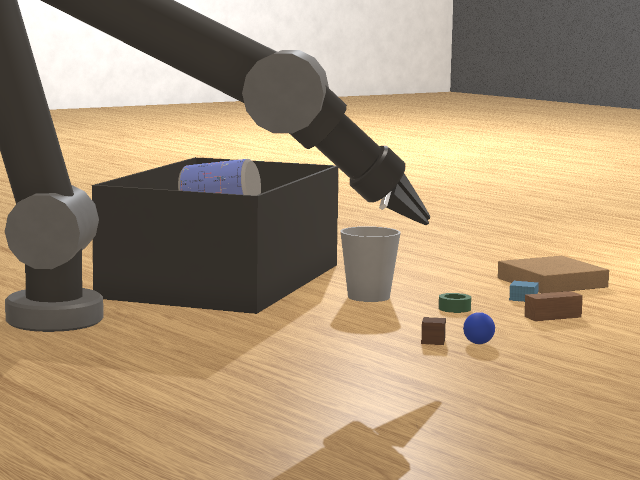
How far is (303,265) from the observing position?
2.122 meters

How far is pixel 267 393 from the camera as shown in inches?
61.16

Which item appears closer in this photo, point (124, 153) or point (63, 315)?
point (63, 315)

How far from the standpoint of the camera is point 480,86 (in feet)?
20.724

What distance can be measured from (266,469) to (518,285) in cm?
83.2

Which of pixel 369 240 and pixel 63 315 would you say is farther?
pixel 369 240

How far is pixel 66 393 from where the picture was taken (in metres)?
1.540

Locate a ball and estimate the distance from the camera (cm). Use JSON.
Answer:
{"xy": [479, 328], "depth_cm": 176.7}

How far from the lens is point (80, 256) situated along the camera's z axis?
1854 mm

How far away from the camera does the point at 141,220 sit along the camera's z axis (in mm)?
1969

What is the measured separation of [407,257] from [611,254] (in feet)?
1.230

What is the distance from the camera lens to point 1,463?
1310 millimetres

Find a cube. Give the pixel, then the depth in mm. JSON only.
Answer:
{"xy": [433, 331], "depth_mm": 1780}

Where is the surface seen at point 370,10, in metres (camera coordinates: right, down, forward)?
(0.227, -1.030, 6.083)

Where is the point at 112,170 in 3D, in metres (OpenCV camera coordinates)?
(-0.527, -0.177, 3.444)

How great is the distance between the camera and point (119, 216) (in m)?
1.979

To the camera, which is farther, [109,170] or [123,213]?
[109,170]

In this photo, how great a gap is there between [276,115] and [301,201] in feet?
1.351

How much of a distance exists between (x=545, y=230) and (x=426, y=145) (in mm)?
1500
